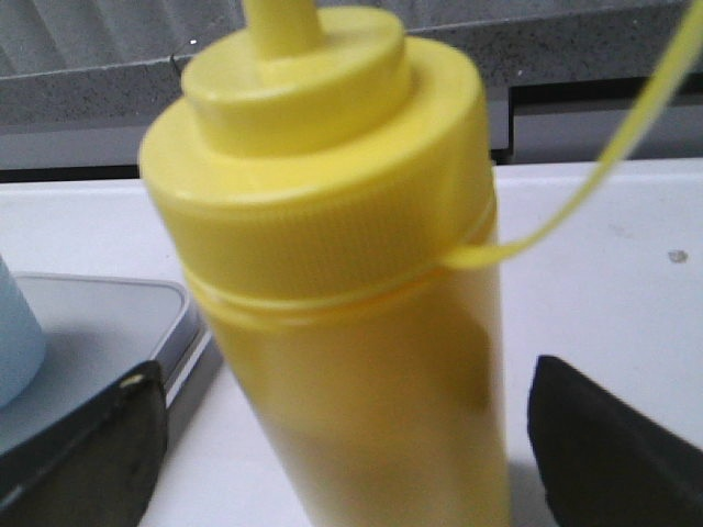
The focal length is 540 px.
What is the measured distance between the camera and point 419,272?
0.281 ft

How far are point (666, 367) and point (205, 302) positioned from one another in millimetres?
209

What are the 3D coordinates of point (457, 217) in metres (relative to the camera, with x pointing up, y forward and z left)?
(0.005, 0.086, -0.017)

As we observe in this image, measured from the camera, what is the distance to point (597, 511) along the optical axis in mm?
89

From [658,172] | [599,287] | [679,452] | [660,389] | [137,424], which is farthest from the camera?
[658,172]

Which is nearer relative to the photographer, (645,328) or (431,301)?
(431,301)

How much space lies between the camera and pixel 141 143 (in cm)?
47.1

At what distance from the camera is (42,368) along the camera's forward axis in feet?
0.809

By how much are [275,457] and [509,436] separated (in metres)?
0.096

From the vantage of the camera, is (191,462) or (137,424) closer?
(137,424)

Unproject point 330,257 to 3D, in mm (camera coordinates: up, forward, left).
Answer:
(-1, 79, 3)

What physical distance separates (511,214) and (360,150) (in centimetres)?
26.8

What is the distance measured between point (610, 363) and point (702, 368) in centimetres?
3.4

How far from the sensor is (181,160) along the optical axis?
8.7cm

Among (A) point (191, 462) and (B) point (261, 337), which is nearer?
(B) point (261, 337)

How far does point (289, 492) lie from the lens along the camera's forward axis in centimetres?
21.4

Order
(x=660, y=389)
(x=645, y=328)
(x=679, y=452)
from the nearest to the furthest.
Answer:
(x=679, y=452) < (x=660, y=389) < (x=645, y=328)

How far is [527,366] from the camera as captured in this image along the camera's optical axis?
0.241 m

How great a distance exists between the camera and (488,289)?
0.107m

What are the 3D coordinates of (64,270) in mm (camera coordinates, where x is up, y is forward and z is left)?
(-14, 386, 201)

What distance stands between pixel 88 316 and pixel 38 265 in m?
0.161

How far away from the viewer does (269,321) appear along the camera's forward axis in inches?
3.43

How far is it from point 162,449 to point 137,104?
0.370m
